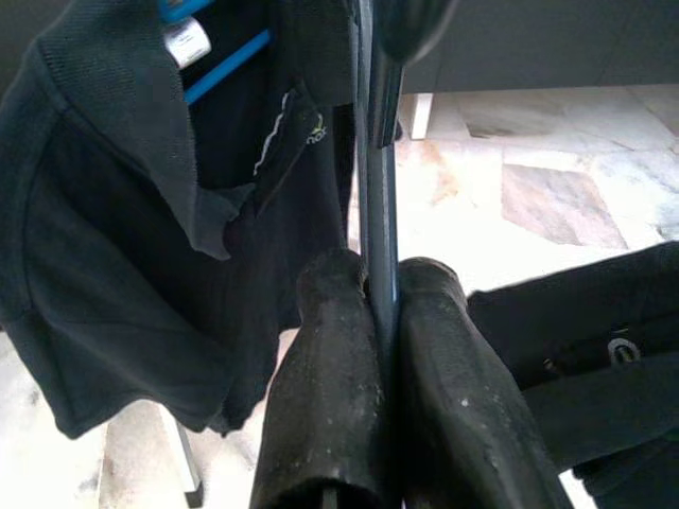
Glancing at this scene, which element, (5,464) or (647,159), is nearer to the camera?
(5,464)

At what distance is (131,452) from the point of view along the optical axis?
0.77m

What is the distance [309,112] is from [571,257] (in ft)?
2.97

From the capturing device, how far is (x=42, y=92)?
172 millimetres

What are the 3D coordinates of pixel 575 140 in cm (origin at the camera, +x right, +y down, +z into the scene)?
(67.2, -32.8, 123.8)

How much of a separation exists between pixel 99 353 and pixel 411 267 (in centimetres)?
28.2

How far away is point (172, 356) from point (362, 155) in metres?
0.31

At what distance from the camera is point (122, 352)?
296 millimetres

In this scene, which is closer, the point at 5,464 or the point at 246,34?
the point at 246,34

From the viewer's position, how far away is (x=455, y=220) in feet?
3.52

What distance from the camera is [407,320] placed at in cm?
7.1

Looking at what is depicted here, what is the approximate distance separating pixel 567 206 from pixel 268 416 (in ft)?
3.91

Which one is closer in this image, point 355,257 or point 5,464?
point 355,257

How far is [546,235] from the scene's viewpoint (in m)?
1.04

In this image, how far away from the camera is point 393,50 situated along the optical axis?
0.07m

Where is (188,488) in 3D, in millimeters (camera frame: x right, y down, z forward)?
(-259, 391, 709)

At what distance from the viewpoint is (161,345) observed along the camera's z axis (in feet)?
1.05

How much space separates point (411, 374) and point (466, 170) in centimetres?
118.3

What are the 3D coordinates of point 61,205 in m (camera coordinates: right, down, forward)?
(-0.138, -0.024, 0.209)

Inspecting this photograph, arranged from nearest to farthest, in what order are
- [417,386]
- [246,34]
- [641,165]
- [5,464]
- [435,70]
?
[417,386], [246,34], [5,464], [435,70], [641,165]

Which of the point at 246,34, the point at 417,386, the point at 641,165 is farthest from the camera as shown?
the point at 641,165

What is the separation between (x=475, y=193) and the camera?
1.12 meters

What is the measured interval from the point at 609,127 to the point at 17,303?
4.826 feet
